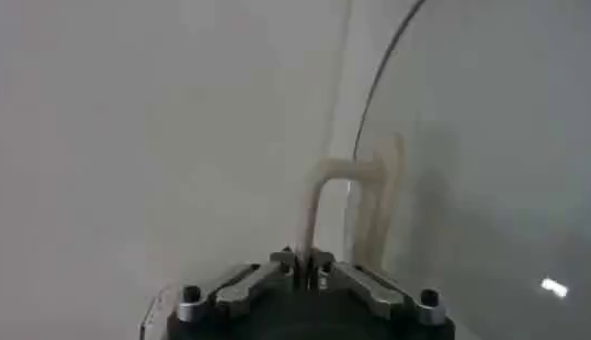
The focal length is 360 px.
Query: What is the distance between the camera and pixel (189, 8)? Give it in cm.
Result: 45.3
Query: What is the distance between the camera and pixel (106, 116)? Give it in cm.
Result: 48.0
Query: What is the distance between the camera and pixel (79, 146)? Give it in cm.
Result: 48.8
